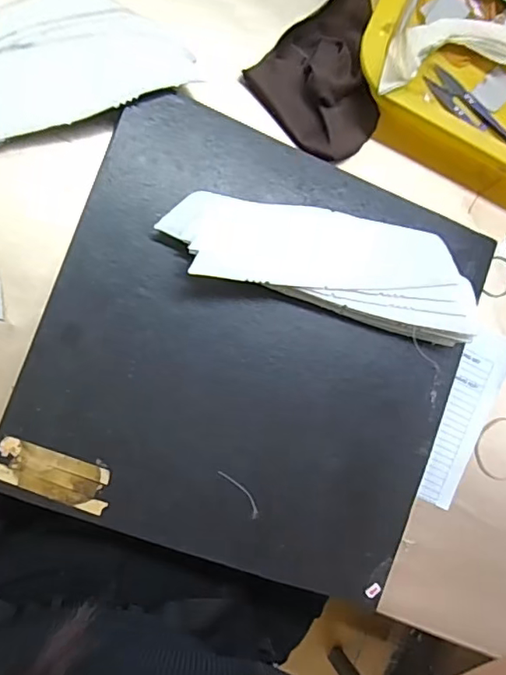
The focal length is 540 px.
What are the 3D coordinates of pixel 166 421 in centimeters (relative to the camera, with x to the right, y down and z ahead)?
(-6.3, 6.1, 38.4)

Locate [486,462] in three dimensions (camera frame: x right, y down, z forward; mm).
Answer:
(194, 104, 454)

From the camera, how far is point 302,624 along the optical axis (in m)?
0.579

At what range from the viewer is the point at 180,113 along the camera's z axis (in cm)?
39.2

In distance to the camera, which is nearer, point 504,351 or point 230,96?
point 230,96

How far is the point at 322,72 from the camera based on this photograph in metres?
0.420

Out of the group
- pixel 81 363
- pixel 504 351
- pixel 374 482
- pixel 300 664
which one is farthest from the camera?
pixel 300 664

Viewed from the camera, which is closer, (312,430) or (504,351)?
(312,430)

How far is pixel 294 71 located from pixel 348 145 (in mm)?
67

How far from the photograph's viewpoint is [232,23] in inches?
16.72

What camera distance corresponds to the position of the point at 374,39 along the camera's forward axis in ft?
1.347

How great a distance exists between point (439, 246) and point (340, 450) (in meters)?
0.164

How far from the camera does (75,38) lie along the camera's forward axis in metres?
0.392

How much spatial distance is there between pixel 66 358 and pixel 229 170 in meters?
0.177

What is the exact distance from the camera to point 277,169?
0.407m

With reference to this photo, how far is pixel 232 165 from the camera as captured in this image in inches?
15.77

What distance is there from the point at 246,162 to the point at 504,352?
26.2 centimetres

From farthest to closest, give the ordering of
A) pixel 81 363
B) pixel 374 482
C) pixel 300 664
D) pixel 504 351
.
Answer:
pixel 300 664
pixel 504 351
pixel 374 482
pixel 81 363

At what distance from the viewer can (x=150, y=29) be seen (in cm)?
40.7

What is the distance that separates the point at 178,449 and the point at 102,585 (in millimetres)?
120

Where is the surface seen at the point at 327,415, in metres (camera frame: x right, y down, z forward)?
(0.056, 0.060, 0.410)

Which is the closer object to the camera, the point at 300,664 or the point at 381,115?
the point at 381,115
